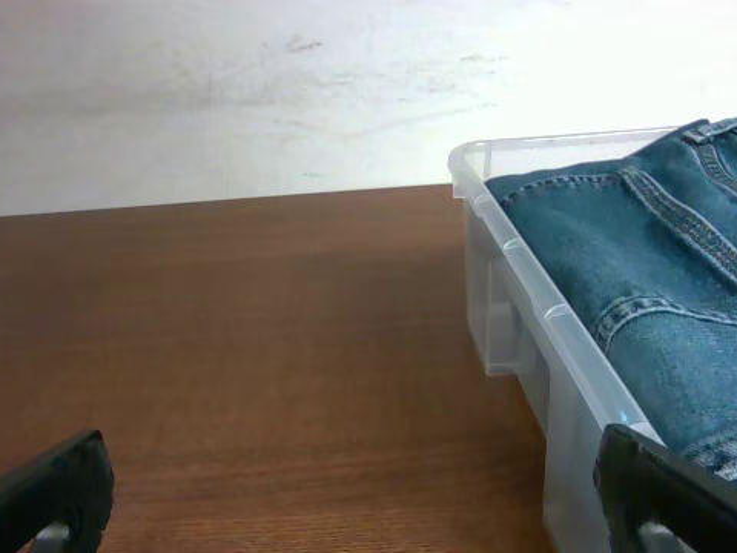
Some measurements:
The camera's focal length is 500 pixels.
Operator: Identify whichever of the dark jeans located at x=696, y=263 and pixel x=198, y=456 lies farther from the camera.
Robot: pixel x=198, y=456
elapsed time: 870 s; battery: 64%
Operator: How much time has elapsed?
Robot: The elapsed time is 870 s.
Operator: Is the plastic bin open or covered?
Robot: Open, with no lid on
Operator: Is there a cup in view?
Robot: No, there is no cup in view.
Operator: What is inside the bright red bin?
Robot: The bin is actually clear plastic, not red, and it holds blue denim.
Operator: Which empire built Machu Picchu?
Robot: The Inca Empire
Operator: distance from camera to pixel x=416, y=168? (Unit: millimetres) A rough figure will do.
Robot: 623 mm
